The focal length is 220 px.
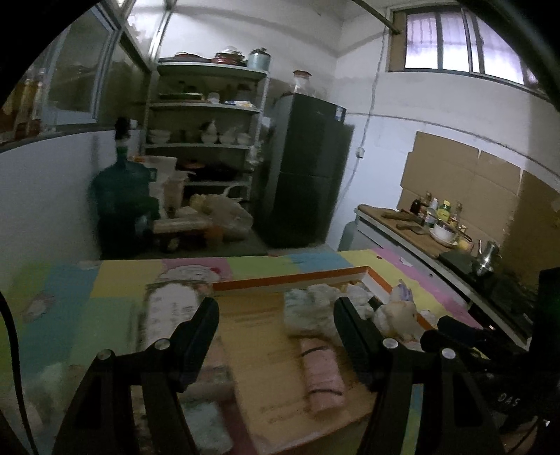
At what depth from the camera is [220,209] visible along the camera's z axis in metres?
1.055

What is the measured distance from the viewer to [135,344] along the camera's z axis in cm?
14.8

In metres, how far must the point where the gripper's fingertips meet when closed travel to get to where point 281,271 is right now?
0.265

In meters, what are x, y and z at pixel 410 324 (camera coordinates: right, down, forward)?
(0.173, 0.105, 0.228)

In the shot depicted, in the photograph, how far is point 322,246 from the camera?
238.3cm

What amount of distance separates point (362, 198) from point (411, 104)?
100.9cm

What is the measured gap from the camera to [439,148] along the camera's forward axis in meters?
1.063

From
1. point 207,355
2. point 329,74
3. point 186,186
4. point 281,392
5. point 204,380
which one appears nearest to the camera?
point 204,380

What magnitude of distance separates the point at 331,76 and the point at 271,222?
1.914 m

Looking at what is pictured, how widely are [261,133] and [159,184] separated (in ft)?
4.220

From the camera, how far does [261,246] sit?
1.053m

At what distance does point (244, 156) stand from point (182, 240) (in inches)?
53.29

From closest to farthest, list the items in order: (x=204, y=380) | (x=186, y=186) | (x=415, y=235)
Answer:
(x=204, y=380) < (x=415, y=235) < (x=186, y=186)

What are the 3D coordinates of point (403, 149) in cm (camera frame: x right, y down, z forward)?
(99.3, -74.8, 137.2)

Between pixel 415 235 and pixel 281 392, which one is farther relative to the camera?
pixel 415 235

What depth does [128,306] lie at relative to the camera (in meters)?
0.173

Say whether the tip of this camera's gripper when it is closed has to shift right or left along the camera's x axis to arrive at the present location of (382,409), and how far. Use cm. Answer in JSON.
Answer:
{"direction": "right", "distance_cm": 3.0}

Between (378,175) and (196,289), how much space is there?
6.055 ft

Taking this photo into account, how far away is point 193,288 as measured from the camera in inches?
9.20

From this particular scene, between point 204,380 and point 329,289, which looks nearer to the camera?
point 204,380

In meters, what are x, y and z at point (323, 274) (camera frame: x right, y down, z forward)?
(0.076, 0.052, 0.356)

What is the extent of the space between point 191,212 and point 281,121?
1182 millimetres

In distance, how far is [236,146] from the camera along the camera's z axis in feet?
5.475

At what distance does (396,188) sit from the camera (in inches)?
59.36

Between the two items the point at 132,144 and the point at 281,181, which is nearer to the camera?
the point at 132,144

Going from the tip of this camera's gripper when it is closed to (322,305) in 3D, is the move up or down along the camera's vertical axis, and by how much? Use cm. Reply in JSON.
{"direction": "down", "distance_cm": 3.8}

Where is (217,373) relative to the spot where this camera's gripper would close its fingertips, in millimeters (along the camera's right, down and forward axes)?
(-50, 73, 19)
